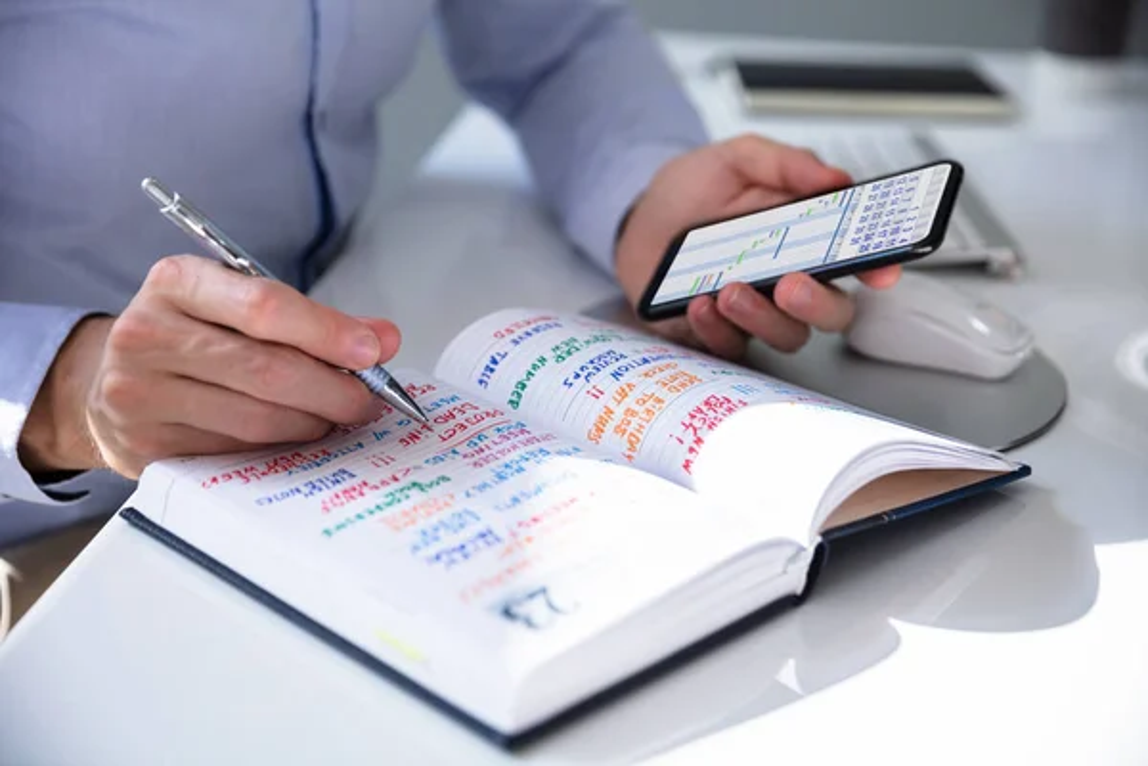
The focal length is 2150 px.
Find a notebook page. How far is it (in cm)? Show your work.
Location: (450, 533)
Endpoints: (169, 510), (743, 550)
Span in pixels = √((743 - 169)² + (550 - 510)²) = 575 px
Physical span ≈ 18.5 cm
Distance = focal length × physical span / span in pixels = 2150 × 18.5 / 575 = 69.2 cm
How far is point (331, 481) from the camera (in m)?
0.723
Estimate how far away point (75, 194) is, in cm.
94.4
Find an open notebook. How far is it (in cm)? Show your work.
Location: (551, 518)
Endpoints: (138, 525), (1018, 464)
Span in pixels = √((1018 - 138)² + (525 - 464)²) = 882 px
Physical span ≈ 29.0 cm
Distance = focal length × physical span / span in pixels = 2150 × 29.0 / 882 = 70.7 cm
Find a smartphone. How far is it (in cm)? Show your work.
Location: (810, 236)
Endpoints: (641, 297), (955, 194)
Span in pixels = √((955 - 641)² + (297 - 194)²) = 330 px
Physical span ≈ 13.3 cm
Distance = focal length × physical span / span in pixels = 2150 × 13.3 / 330 = 86.7 cm
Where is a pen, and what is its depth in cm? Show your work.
Location: (255, 267)
Endpoints: (144, 179), (423, 420)
Span in pixels = √((423 - 144)² + (420 - 179)²) = 369 px
Physical span ≈ 12.9 cm
Distance = focal length × physical span / span in pixels = 2150 × 12.9 / 369 = 75.2 cm
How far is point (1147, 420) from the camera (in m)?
0.881
